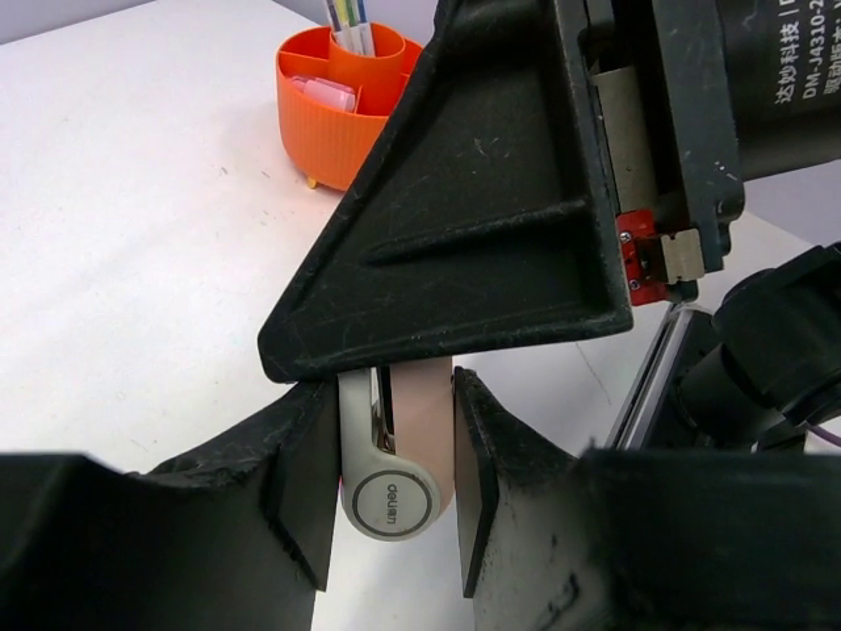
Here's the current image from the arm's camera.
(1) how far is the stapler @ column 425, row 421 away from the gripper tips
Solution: The fingertips are 2.3 centimetres from the stapler @ column 425, row 421.
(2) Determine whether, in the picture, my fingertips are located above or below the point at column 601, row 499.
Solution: In the picture, the fingertips are above the point at column 601, row 499.
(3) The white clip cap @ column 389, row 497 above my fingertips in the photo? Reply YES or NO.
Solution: NO.
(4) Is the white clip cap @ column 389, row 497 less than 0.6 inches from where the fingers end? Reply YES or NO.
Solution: NO
